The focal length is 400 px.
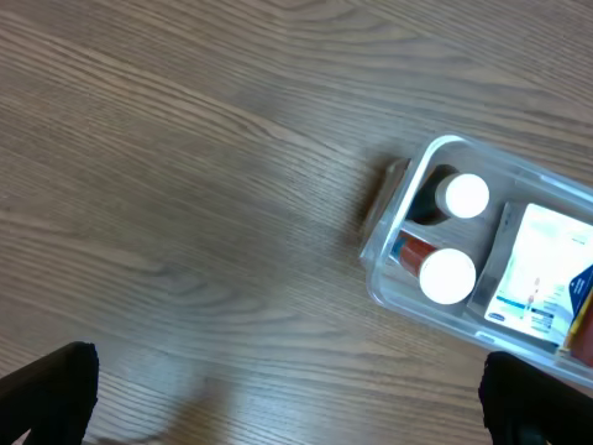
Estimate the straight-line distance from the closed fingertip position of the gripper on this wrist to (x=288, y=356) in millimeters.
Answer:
312

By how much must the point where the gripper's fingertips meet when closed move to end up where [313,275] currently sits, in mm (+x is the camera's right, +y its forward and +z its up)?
(18, 289, -16)

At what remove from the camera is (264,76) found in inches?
14.26

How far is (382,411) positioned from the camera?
0.405 m

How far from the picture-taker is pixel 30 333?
14.67 inches

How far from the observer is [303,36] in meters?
0.361

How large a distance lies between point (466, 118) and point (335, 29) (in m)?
0.147

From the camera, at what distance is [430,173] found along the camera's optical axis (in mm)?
303

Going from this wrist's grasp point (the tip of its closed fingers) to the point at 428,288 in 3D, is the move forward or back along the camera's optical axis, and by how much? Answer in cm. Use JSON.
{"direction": "forward", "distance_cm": 15.2}

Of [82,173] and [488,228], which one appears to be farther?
[488,228]

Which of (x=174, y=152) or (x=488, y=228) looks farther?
(x=488, y=228)

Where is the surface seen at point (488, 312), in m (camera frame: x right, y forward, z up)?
(0.167, 0.351, -0.078)

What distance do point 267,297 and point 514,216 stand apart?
0.235 metres

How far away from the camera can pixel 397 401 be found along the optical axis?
1.327 ft

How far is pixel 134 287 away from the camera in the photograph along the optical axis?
375mm

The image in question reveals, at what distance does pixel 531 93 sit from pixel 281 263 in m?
0.286

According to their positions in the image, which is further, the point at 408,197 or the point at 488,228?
the point at 488,228

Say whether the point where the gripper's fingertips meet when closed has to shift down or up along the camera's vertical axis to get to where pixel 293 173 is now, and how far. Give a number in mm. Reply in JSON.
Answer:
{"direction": "up", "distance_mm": 79}

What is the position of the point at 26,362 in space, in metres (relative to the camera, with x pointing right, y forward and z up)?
(-0.259, 0.376, -0.135)

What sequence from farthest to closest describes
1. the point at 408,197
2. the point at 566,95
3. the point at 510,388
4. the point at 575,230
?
1. the point at 566,95
2. the point at 575,230
3. the point at 408,197
4. the point at 510,388

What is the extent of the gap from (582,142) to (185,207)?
38.3 centimetres

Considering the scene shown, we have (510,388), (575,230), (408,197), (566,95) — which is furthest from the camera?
(566,95)

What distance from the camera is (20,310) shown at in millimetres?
370

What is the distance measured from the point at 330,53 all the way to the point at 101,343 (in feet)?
1.133

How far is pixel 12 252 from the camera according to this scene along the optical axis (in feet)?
1.194

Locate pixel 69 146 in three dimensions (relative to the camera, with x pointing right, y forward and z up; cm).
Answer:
(-20.6, 35.7, 6.9)

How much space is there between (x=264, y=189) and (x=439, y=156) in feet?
0.510
